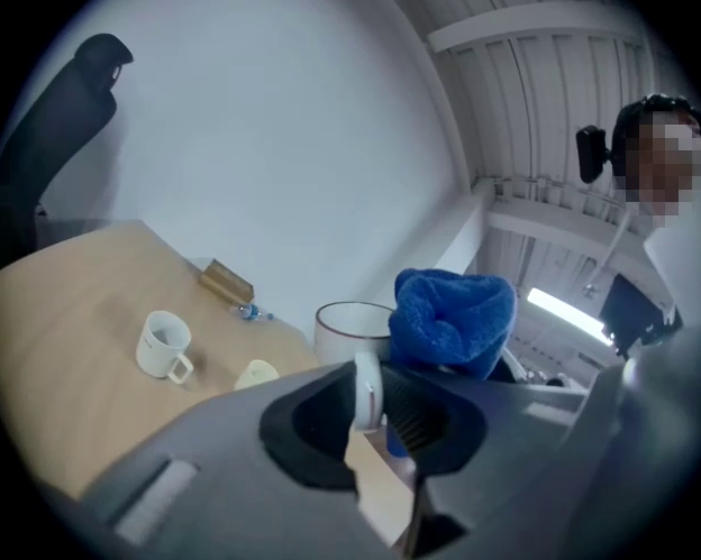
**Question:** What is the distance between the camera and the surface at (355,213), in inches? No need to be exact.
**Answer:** Approximately 36 in.

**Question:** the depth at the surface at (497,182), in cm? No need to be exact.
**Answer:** Approximately 124 cm.

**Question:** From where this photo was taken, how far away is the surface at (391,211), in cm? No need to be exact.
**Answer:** Approximately 103 cm.

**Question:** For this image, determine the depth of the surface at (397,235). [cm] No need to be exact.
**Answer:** Approximately 114 cm.

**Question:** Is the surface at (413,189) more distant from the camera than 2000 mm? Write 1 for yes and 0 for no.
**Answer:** 0

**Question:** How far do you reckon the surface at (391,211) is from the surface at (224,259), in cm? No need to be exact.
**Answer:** Approximately 97 cm.

